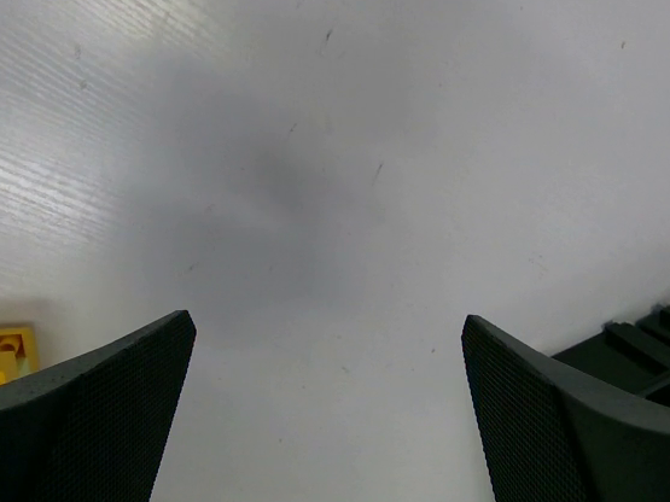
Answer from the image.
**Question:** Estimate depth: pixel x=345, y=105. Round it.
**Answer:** It's 29 centimetres away.

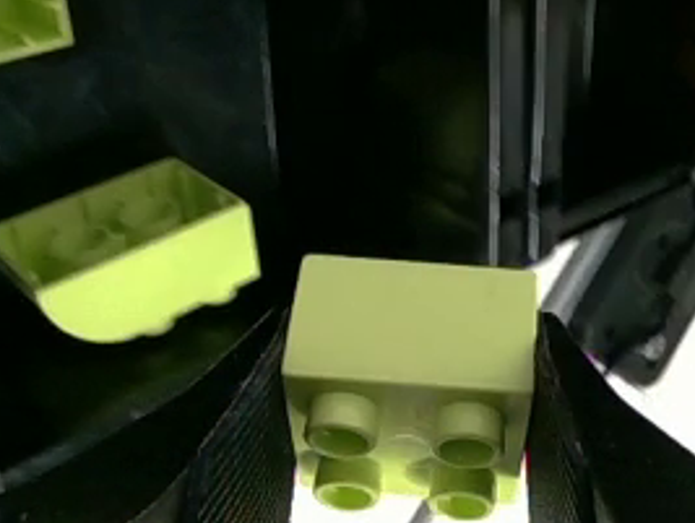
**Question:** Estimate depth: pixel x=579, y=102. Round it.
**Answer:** It's 32 centimetres away.

